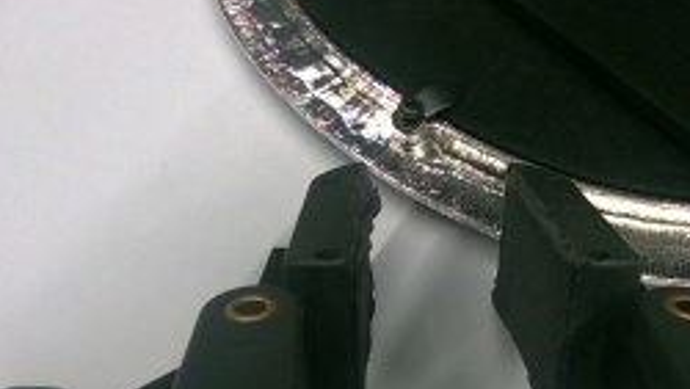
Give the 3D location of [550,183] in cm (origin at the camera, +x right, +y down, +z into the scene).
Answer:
(3.2, -0.2, 9.0)

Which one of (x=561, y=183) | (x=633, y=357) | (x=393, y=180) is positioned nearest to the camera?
(x=633, y=357)

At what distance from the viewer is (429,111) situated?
0.109m

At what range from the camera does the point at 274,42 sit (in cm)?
13.3

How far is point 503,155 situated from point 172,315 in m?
0.066

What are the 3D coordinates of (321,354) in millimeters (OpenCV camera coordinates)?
(-3, 20, 75)

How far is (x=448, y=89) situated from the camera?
111 millimetres

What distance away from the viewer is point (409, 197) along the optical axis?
0.119 m

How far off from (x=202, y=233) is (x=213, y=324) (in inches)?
2.06

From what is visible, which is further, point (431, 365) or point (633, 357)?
point (431, 365)

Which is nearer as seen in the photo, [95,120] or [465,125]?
[465,125]

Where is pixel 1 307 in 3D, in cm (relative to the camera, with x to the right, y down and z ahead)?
(-6.3, 2.1, 11.5)

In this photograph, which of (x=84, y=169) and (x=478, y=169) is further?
(x=84, y=169)

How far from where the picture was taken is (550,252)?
0.076 metres

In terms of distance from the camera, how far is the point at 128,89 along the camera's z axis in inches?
5.48

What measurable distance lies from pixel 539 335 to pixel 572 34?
0.061m

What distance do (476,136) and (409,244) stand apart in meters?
0.024

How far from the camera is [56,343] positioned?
0.110 meters

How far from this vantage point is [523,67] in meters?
0.114

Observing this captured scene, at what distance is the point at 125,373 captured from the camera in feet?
0.349

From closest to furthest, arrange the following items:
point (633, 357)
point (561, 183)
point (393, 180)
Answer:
point (633, 357) → point (561, 183) → point (393, 180)

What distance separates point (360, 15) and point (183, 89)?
4.2 cm

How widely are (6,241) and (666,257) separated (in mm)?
122
